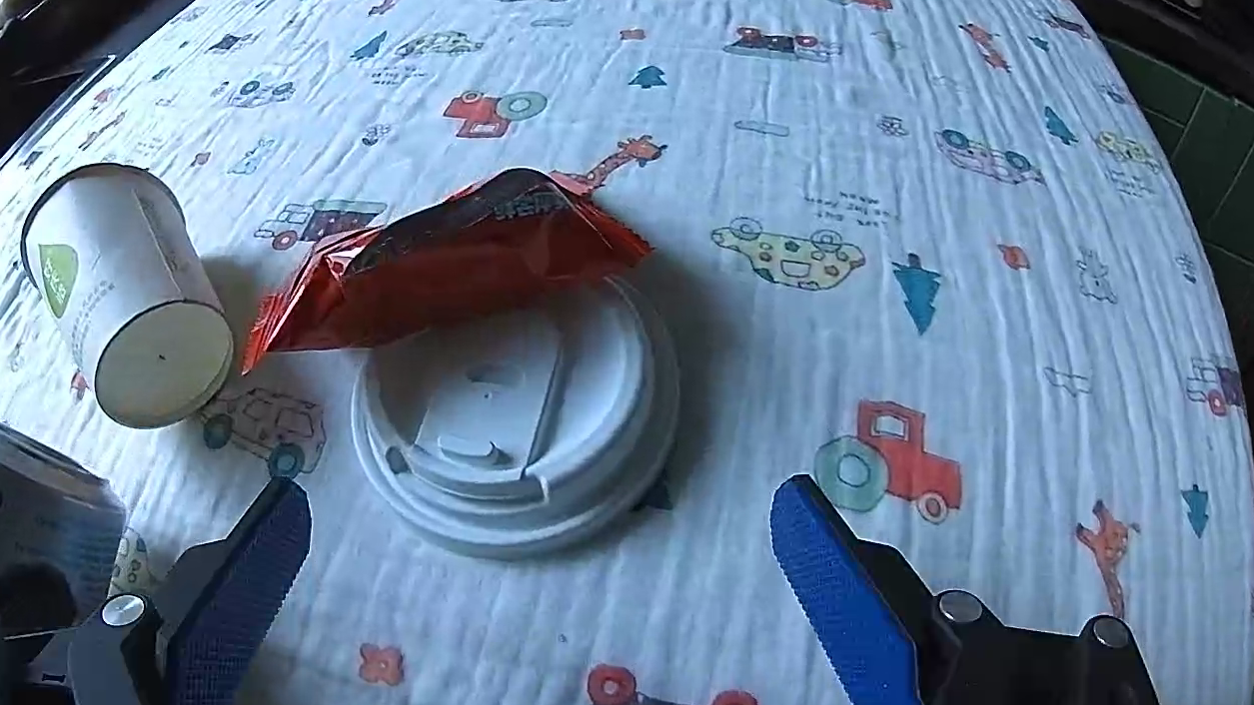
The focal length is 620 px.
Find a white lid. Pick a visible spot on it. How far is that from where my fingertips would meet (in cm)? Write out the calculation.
Where the fingertips would meet: at (540, 485), depth ≈ 12.9 cm
White lid: at (507, 435), depth ≈ 14.7 cm
Ahead = object depth − fingertip depth = 14.7 − 12.9 = 1.8 cm
Right of the fingertips ≈ -0.8 cm
Down from the fingertips ≈ -0.7 cm
Total distance = √(ahead² + right² + down²) = √(1.8² + (-0.8)² + (-0.7)²) = 2.1 cm
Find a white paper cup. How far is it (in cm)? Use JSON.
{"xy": [107, 251], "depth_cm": 16.1}
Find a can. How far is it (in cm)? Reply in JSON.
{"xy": [74, 520], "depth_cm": 11.5}
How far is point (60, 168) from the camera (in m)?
0.34
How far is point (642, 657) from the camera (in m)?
0.13
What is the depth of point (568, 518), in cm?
14.3
